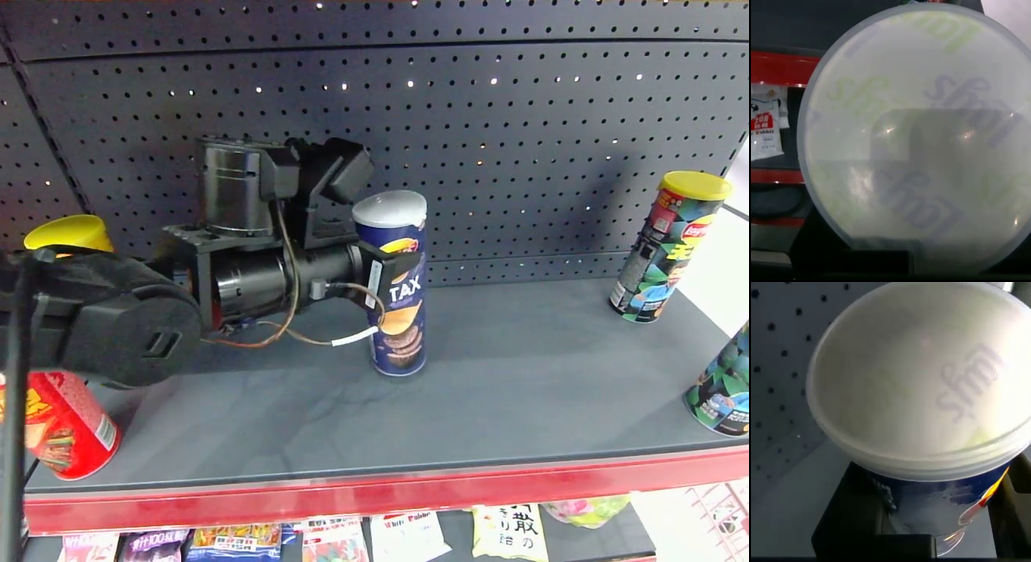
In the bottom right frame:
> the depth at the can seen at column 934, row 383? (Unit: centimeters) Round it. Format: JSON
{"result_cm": 6}
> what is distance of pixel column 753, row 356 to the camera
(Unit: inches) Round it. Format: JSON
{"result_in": 9}
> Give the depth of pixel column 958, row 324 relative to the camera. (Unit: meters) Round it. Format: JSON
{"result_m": 0.07}
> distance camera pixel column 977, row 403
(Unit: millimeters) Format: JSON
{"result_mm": 60}
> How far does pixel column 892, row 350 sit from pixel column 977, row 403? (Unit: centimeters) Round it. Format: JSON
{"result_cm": 3}
